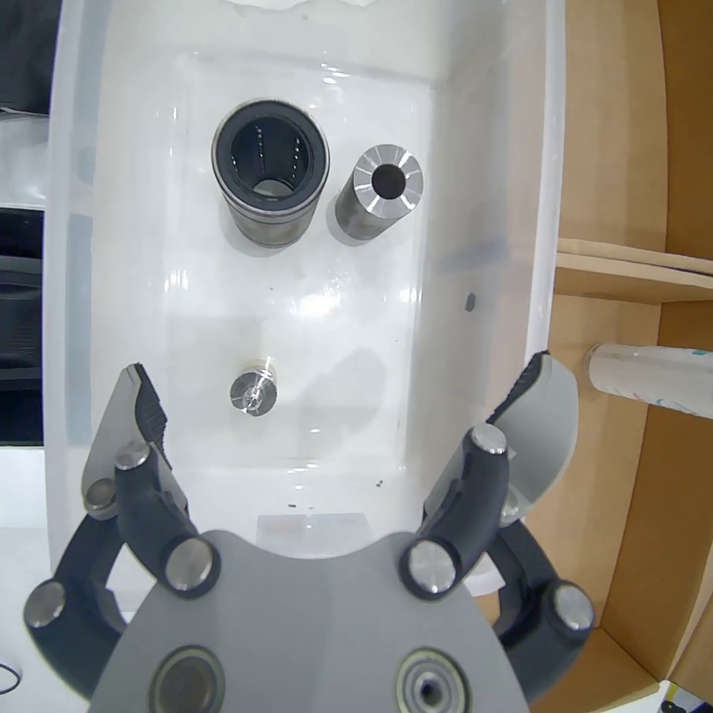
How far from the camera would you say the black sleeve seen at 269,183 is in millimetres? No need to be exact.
Approximately 196 mm.
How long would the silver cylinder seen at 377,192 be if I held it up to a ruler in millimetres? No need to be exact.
Approximately 57 mm.
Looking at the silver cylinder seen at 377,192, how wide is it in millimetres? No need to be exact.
Approximately 37 mm.
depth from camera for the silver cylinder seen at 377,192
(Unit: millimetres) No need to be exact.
Approximately 174 mm.
